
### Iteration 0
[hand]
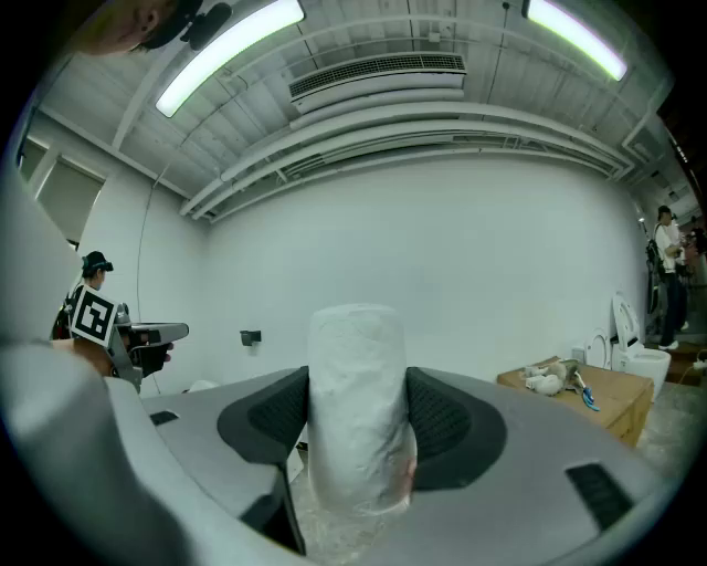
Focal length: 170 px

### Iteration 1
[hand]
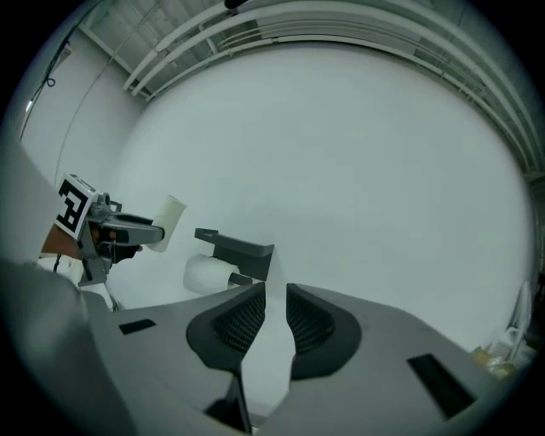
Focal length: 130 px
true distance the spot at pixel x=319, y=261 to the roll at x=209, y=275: 25 cm
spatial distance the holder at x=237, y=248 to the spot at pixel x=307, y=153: 31 cm
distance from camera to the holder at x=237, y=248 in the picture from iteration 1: 24 cm
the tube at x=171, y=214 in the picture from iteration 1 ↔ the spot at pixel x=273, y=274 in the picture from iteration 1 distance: 26 cm
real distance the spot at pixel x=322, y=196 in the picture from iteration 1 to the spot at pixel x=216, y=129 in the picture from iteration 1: 50 cm
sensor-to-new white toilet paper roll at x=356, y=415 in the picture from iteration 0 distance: 8 cm
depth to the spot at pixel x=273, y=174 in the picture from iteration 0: 174 cm
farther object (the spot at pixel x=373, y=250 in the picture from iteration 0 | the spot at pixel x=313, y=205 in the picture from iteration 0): The spot at pixel x=313, y=205 in the picture from iteration 0
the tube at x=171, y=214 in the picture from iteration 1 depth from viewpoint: 18 cm
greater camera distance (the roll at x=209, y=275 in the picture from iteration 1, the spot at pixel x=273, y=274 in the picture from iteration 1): The spot at pixel x=273, y=274 in the picture from iteration 1
